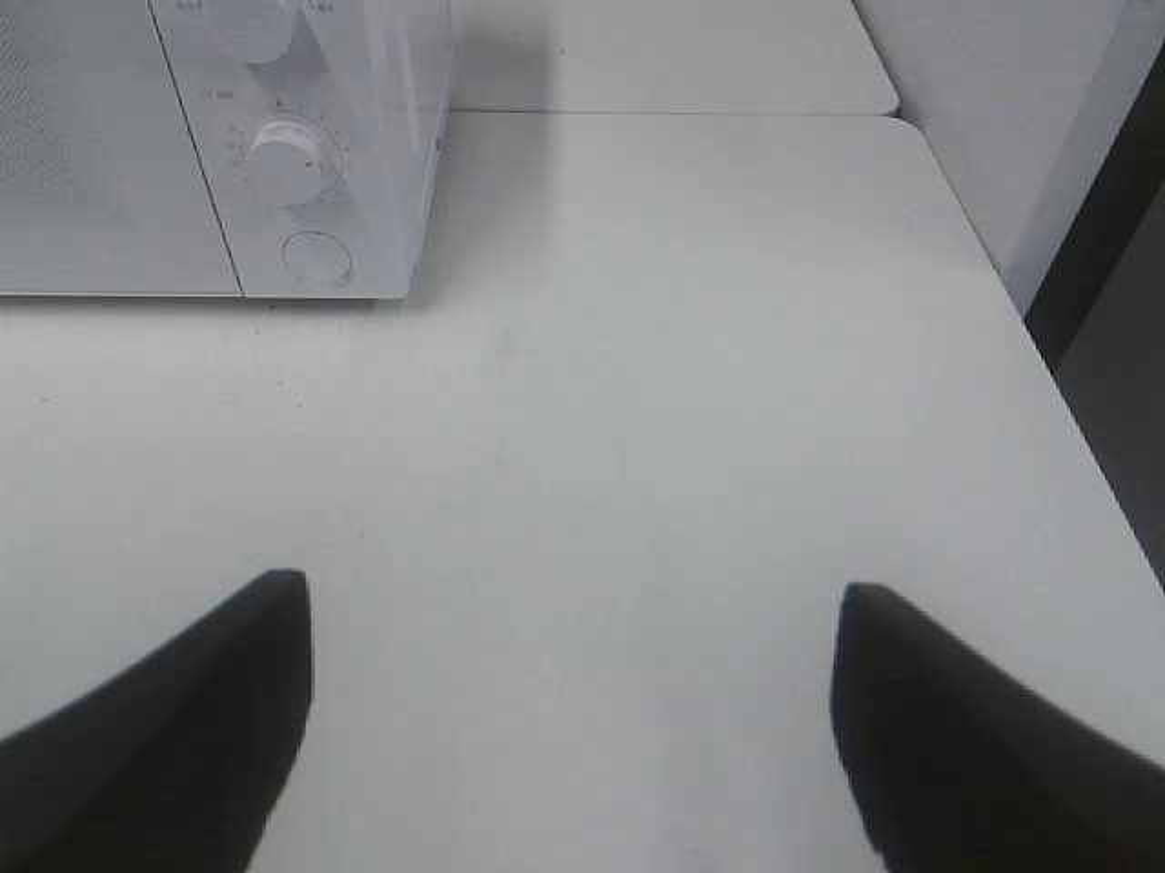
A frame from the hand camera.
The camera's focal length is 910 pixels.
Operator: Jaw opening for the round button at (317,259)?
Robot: 0.03m
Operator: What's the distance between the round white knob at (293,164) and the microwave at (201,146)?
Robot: 0.05m
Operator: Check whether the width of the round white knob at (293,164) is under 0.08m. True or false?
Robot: True
